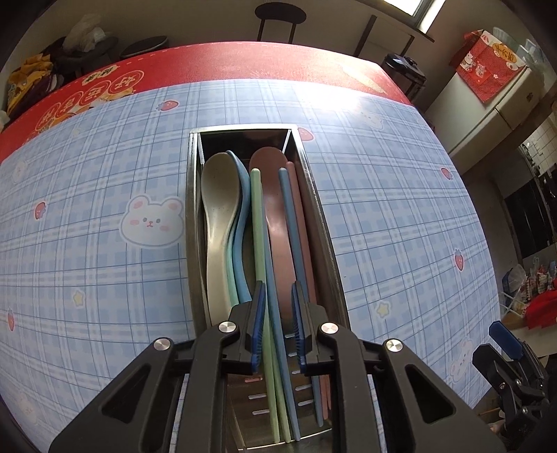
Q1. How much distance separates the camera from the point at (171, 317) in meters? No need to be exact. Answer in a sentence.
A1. The camera depth at the point at (171, 317) is 0.14 m.

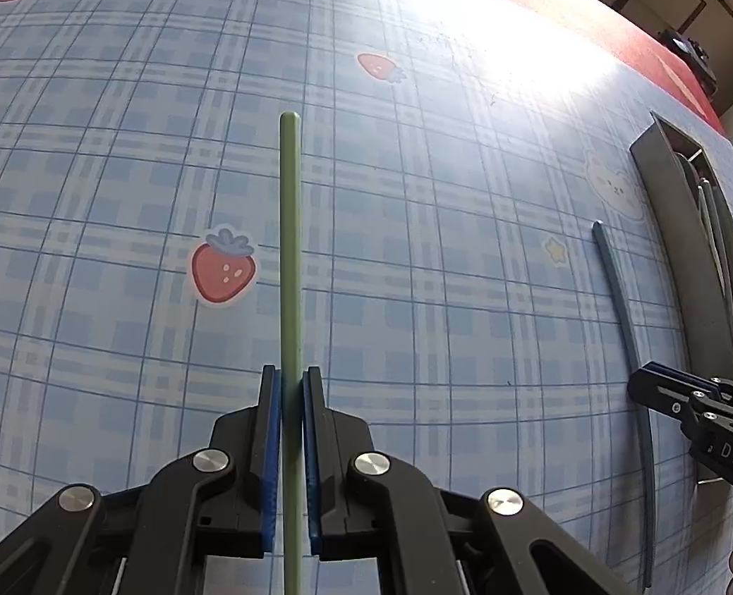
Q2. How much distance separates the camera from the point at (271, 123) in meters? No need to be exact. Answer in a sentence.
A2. The camera depth at the point at (271, 123) is 0.19 m.

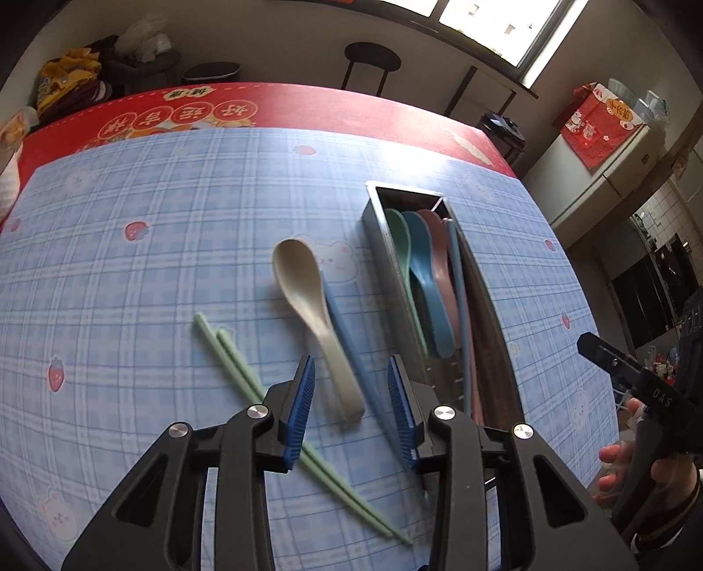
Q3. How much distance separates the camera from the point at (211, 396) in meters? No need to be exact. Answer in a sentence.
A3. The camera depth at the point at (211, 396) is 0.16 m.

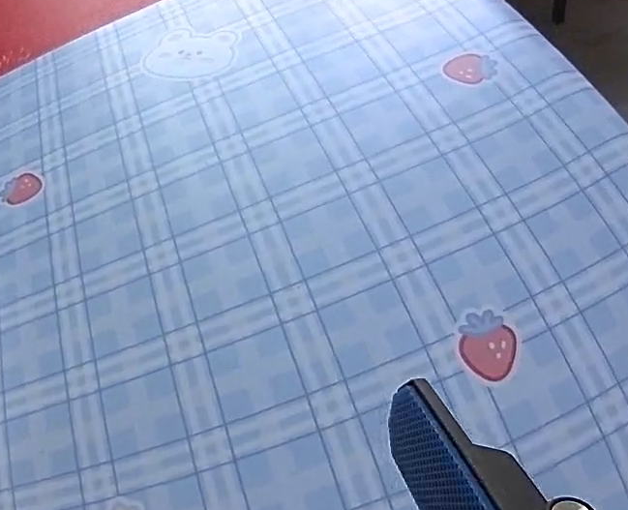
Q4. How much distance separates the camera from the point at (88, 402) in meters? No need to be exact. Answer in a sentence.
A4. The camera depth at the point at (88, 402) is 0.24 m.

